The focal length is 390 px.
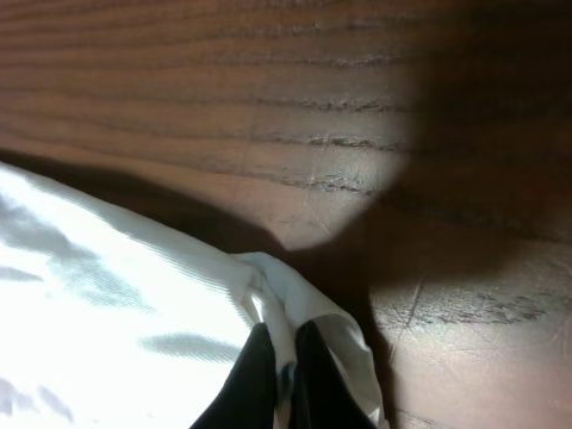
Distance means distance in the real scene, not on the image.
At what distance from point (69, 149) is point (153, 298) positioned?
5.7 cm

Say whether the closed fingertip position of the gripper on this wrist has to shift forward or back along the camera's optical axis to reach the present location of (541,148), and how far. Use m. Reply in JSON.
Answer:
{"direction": "back", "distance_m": 0.026}

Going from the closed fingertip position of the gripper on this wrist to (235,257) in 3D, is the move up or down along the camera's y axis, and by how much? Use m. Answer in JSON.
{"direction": "up", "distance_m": 0.022}

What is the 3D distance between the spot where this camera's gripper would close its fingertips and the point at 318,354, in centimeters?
2.1

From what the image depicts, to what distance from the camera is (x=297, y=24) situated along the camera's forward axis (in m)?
0.079

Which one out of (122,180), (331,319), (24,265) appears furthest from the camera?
(24,265)

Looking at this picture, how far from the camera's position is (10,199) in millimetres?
140

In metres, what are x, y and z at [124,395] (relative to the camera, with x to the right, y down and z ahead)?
(-0.070, 0.078, 0.166)

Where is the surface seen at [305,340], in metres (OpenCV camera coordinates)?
(0.004, 0.027, 0.082)

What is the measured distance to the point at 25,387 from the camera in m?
0.221

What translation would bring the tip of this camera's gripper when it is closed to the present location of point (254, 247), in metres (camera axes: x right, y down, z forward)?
(-0.009, -0.025, 0.014)

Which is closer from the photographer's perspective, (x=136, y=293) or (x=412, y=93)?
(x=412, y=93)

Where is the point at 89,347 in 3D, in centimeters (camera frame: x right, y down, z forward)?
(-7.9, 5.4, 15.6)

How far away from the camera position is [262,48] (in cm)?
8.4

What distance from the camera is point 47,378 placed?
0.201 m

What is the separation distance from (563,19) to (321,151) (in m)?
0.049

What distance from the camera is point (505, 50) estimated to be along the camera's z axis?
6.5 cm

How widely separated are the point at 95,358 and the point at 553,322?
0.161 meters

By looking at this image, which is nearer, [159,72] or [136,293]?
[159,72]

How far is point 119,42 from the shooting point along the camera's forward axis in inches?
3.96

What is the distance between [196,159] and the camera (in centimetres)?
10.6

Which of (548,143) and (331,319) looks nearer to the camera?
(548,143)

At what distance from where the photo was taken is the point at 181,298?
0.117 meters

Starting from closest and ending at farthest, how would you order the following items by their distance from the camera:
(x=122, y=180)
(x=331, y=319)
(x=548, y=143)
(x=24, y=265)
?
(x=548, y=143), (x=331, y=319), (x=122, y=180), (x=24, y=265)

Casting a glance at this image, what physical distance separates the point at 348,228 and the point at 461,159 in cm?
3.0

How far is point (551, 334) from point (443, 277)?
25 mm

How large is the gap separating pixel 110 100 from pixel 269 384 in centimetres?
8.9
